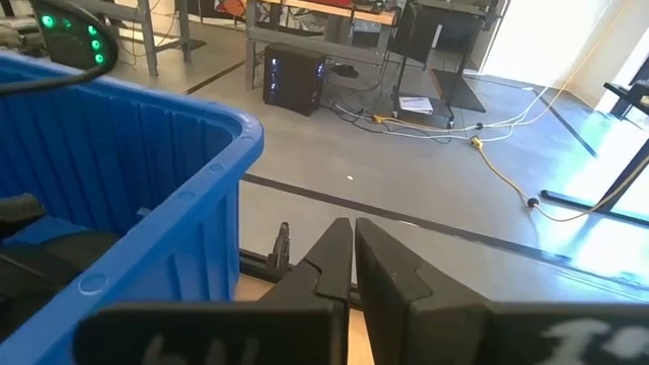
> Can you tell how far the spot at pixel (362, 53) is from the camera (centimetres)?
It's roughly 278.8 cm from the lens.
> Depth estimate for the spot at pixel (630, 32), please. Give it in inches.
The spot at pixel (630, 32) sits about 156.0 in away.
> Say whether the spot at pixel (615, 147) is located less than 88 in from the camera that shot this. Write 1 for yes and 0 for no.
0
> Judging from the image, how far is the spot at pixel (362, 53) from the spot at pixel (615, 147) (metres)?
Somewhere around 2.870 m.
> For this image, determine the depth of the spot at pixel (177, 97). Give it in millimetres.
The camera is 298 mm from the spot at pixel (177, 97).
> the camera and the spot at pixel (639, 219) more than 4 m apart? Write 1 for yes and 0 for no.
0
